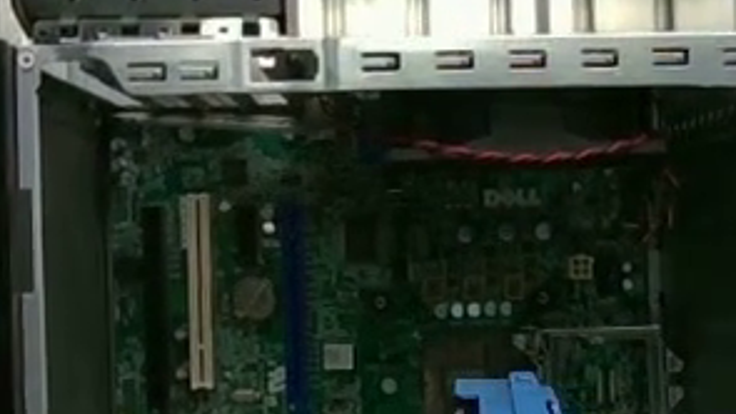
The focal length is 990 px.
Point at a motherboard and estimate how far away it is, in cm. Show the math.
Position in the image: (308, 285)
Edge pixels: (116, 391), (673, 377)
Size in the image = sqrt((673 - 116)**2 + (391 - 377)**2) = 557 px
Actual size ~ 24.7 cm
Depth = focal length * actual size / size in the image = 990 * 24.7 / 557 = 43.9 cm
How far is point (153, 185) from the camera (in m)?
0.439
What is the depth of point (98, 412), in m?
0.413
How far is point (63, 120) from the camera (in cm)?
34.9
